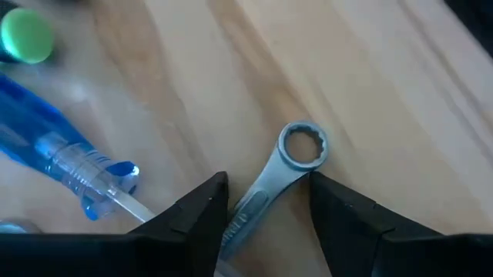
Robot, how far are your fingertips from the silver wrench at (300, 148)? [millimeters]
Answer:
20 millimeters
